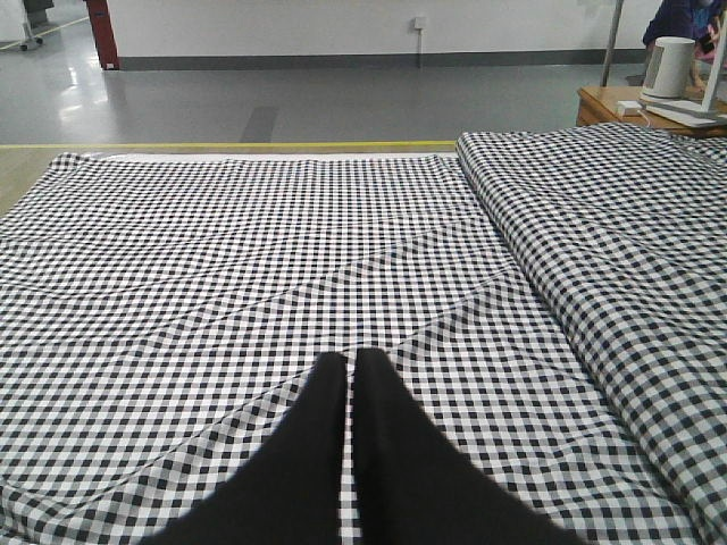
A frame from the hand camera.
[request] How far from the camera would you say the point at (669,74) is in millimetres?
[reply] 1817 millimeters.
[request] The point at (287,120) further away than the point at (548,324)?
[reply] Yep.
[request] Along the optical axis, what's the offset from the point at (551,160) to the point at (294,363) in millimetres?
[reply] -447 millimeters.
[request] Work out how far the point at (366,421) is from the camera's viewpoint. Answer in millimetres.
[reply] 91 millimeters.
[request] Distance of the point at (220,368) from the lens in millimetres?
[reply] 768 millimeters.
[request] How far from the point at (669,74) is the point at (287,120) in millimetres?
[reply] 2293 millimeters.
